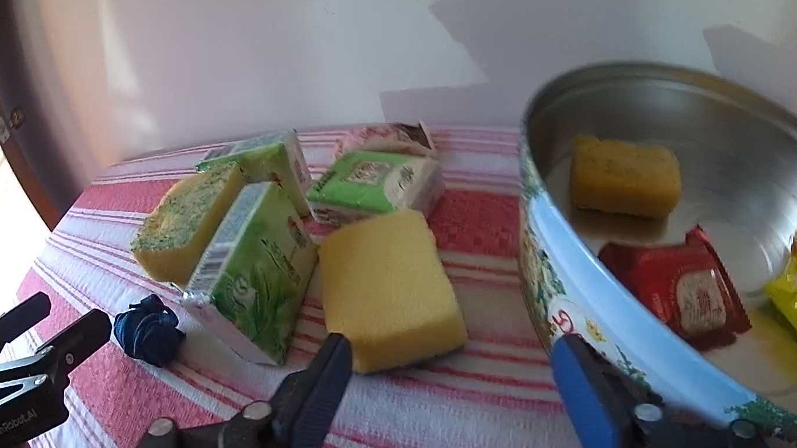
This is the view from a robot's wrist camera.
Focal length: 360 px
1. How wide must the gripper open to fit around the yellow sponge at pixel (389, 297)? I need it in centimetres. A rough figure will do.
Roughly 5 cm.
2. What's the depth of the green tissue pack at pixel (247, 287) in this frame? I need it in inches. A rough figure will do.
Roughly 5 in.
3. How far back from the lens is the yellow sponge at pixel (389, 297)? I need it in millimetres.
It's about 143 mm away.
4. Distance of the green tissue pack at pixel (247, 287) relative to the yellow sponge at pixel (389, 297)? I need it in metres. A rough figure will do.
I get 0.06 m.
